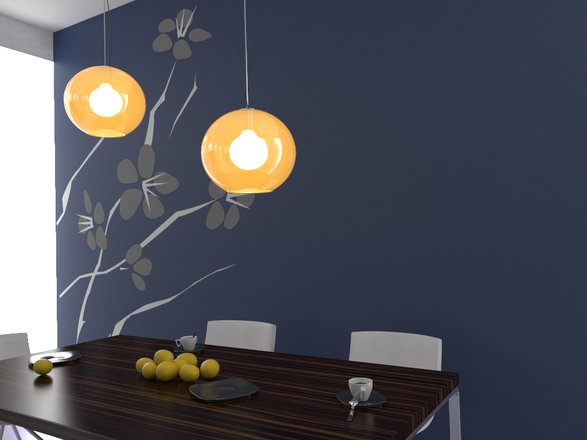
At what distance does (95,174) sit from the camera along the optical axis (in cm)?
478

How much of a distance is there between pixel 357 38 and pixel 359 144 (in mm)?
705

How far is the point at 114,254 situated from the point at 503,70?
3.50 meters

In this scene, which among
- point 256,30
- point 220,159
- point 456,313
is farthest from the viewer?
point 256,30

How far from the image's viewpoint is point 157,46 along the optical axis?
14.3 feet

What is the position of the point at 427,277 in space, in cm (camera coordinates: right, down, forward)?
(82, 35, 310)

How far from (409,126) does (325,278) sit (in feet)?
3.75

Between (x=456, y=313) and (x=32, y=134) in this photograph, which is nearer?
(x=456, y=313)

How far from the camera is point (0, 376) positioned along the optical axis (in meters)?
2.21

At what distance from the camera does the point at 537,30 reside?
2.79 meters

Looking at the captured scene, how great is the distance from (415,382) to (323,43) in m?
2.43

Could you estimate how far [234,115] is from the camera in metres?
1.82

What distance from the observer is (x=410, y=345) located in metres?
2.75

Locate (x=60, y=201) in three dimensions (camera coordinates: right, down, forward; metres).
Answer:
(-2.32, -0.19, 5.06)

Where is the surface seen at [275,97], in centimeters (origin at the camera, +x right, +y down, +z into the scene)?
(-13, -90, 371)

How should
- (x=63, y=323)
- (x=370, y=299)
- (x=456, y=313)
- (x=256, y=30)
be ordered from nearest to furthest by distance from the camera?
(x=456, y=313) → (x=370, y=299) → (x=256, y=30) → (x=63, y=323)

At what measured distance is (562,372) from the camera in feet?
8.88

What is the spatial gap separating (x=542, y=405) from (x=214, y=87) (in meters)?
3.12

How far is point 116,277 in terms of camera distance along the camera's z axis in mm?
4602

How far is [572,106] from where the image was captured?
106 inches

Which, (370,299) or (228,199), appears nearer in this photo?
(370,299)

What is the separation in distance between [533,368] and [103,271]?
3.63 metres

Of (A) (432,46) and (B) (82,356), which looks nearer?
(B) (82,356)
